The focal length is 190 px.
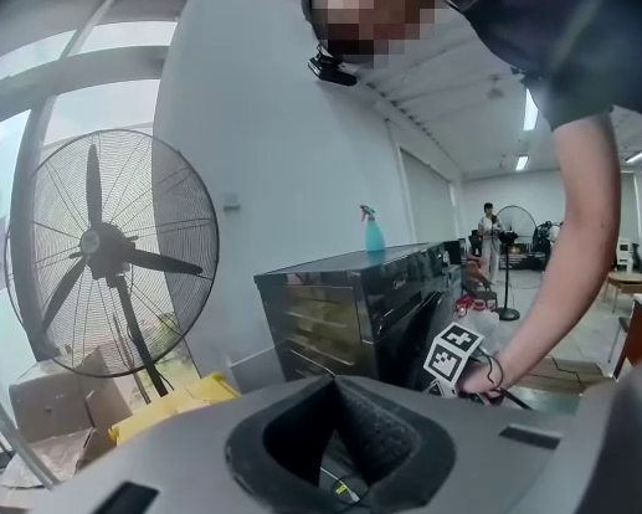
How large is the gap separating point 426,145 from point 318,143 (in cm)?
276.2

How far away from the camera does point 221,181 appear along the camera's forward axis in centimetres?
92.4

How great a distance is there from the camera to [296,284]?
1.509 ft

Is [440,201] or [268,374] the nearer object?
[268,374]

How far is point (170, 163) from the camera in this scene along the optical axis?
0.56 metres

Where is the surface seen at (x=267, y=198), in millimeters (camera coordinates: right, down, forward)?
(-317, -355, 1090)

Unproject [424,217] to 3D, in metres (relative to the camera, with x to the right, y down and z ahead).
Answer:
(1.740, -0.699, 2.942)

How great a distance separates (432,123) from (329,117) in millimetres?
2230

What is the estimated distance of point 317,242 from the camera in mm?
1291

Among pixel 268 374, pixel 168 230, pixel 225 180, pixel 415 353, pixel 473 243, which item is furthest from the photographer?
pixel 473 243

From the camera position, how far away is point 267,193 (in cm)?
109.0

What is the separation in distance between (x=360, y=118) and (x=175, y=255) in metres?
2.12

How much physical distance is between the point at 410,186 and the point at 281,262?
8.301 feet

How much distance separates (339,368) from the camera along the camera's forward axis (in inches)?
15.24

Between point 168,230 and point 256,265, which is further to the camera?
point 256,265

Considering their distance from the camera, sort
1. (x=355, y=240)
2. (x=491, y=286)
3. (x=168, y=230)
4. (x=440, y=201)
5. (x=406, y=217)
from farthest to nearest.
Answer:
1. (x=440, y=201)
2. (x=491, y=286)
3. (x=406, y=217)
4. (x=355, y=240)
5. (x=168, y=230)

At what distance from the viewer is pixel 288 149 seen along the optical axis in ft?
3.96

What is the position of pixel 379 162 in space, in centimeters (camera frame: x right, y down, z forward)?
(62.9, -105.7, 192.5)

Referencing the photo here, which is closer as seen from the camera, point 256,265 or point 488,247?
point 256,265

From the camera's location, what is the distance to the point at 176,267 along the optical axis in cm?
53.2

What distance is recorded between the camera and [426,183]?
324.4 cm

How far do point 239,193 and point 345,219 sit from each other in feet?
2.71

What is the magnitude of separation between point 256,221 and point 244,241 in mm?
137
